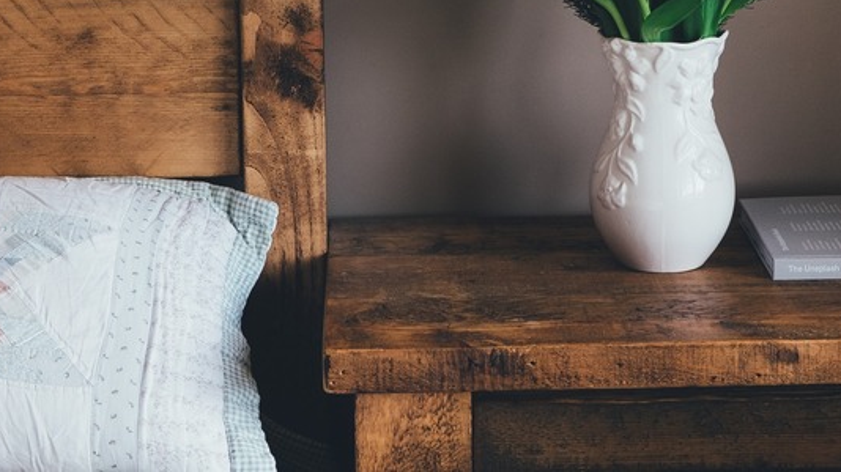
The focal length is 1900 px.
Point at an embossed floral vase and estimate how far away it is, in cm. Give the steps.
Location: (663, 156)
Edge pixels: (660, 269), (663, 43)
Span in pixels = sqrt((663 - 660)**2 + (269 - 43)**2) = 226 px
True span ~ 20.0 cm
Depth = focal length * true span / span in pixels = 1900 * 20.0 / 226 = 168.1 cm
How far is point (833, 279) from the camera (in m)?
1.695
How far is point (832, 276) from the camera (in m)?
1.694
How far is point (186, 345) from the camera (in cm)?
159.3
